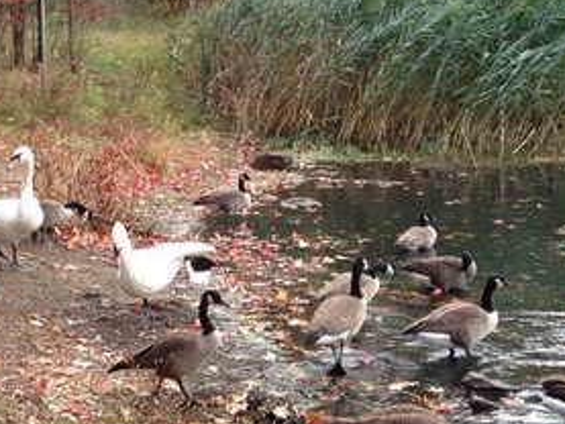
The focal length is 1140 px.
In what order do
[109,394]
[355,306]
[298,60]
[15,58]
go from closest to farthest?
[109,394] → [355,306] → [298,60] → [15,58]

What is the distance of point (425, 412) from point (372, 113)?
13760mm

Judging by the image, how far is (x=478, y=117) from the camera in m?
20.0

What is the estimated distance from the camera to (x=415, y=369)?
8.53 m

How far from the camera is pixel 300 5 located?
2025 centimetres

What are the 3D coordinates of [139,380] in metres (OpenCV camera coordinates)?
(-0.95, 1.12, 7.62)

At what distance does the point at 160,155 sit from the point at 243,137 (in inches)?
173

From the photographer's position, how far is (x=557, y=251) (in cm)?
1271

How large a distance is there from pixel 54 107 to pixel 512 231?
832cm

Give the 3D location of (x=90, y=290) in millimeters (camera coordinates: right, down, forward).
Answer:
(-1642, 671, 9730)

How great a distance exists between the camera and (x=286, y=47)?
20210mm

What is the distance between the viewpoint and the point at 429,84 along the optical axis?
64.9 ft

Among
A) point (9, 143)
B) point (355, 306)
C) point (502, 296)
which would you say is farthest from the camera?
point (9, 143)

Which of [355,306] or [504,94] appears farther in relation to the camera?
[504,94]

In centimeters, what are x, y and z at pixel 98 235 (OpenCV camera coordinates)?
(-191, 24, 1182)

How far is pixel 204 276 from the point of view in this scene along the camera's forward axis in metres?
10.2

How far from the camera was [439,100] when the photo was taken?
785 inches

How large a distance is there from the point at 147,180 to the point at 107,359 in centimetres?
745

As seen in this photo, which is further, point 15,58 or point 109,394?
point 15,58

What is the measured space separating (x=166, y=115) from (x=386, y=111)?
3994mm

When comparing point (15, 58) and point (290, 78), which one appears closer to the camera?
point (290, 78)

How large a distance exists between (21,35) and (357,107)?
381 inches

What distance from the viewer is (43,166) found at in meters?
12.4
